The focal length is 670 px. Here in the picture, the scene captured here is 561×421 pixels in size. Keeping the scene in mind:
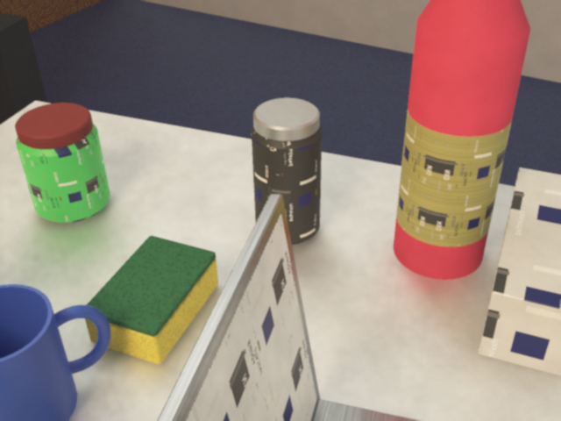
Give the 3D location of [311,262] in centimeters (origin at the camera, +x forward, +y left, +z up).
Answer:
(66.1, -3.1, -5.1)

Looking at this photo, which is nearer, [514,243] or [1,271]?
[514,243]

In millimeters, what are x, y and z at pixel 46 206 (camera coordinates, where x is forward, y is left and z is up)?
(703, 244, 4)

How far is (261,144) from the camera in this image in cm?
61.9

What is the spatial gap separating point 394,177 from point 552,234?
0.235m

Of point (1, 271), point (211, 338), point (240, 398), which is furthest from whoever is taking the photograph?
point (1, 271)

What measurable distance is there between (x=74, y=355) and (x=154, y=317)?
8.3 centimetres

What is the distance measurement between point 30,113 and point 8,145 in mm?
183

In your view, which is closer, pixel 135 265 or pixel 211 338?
pixel 211 338

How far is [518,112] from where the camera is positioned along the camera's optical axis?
2772mm

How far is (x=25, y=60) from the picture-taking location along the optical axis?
2.480m

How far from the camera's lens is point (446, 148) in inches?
21.96

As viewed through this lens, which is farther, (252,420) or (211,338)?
(252,420)

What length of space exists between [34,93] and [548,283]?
93.93 inches

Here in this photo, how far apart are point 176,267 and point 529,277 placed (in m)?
0.296

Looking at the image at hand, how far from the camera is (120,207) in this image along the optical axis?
0.742 metres

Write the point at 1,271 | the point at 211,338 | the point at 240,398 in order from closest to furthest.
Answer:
the point at 211,338
the point at 240,398
the point at 1,271

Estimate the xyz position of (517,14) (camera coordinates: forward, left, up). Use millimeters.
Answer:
(507, -178, 147)

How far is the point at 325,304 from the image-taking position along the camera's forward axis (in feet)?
2.013

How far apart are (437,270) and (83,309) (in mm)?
322

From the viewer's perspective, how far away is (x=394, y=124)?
8.875ft

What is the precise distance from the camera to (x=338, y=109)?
2.822m

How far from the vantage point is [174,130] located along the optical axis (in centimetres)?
88.0
